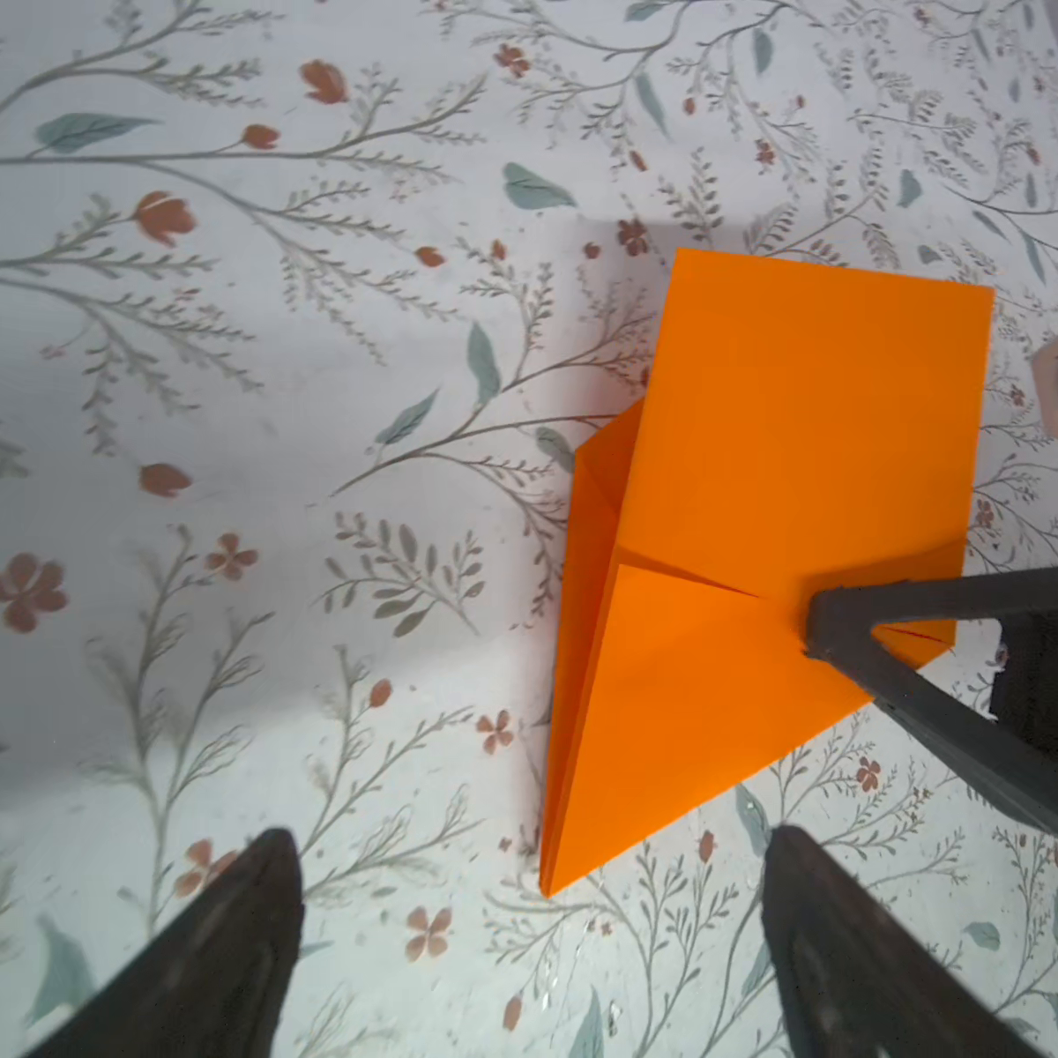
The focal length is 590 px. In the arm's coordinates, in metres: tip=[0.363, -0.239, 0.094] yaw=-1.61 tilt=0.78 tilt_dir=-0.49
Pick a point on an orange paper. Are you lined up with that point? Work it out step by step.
Orange paper: at (779, 479)
Where the gripper would land if it went straight down: (408, 776)
Error right in the picture ≈ 0.094 m
Error up in the picture ≈ 0.080 m
Picture right, in the arm's axes = (cos(yaw), sin(yaw)) = (cos(-1.61), sin(-1.61)) = (-0.039, -0.999)
Picture up, in the arm's axes = (-sin(yaw), cos(yaw)) = (0.999, -0.039)
Move = error right · picture right + error up · picture up = 0.094 · (-0.039, -0.999) + 0.080 · (0.999, -0.039) = (0.076, -0.097) m
Goal = tip + move = (0.363, -0.239) + (0.076, -0.097) = (0.439, -0.336) m
Length of the move = √(0.076² + (-0.097)²) = 0.123 m
Lined up (within 0.02 m)? 0.123 ≥ 0.02, so no
